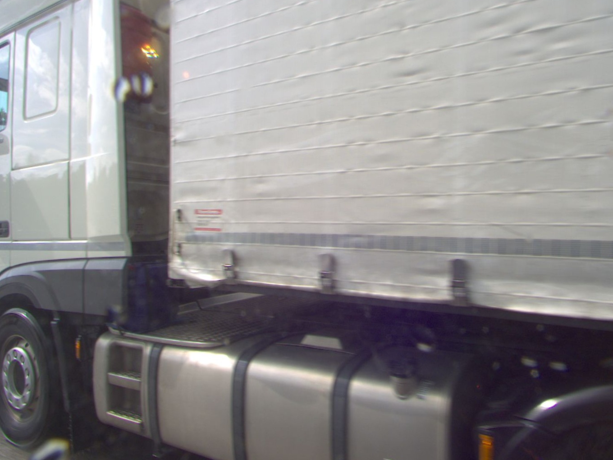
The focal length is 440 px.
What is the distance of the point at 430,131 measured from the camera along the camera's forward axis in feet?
5.28

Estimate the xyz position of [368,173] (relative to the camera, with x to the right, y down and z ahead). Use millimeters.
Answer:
(225, -193, 1573)

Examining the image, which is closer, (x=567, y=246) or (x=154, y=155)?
(x=567, y=246)

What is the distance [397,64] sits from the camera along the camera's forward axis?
5.03 ft

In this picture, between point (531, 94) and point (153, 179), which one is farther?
point (153, 179)

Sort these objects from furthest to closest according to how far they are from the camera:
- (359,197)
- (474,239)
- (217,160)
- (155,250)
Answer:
(155,250) > (217,160) > (359,197) > (474,239)

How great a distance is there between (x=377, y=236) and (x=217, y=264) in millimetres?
835

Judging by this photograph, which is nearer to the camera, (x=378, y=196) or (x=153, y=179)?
(x=378, y=196)

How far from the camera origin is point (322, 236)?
1.81m

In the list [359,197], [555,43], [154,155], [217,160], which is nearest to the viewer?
[555,43]

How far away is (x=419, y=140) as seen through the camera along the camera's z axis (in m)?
1.51

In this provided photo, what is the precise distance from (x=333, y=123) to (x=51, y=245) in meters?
2.37

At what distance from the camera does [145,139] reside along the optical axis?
8.09ft

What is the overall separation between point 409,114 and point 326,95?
1.35 feet

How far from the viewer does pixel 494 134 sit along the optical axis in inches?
55.0

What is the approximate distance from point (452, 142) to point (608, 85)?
0.44 metres

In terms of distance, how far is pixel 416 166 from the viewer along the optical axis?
58.0 inches

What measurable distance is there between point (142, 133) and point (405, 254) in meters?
1.69

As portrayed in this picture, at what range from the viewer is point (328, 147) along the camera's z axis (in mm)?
1784

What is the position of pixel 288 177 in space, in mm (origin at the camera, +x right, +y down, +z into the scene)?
(-75, -220, 1918)

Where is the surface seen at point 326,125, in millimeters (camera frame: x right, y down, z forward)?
(81, -409, 1803)

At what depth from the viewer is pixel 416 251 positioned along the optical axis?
59.0 inches

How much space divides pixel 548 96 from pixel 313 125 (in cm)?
93
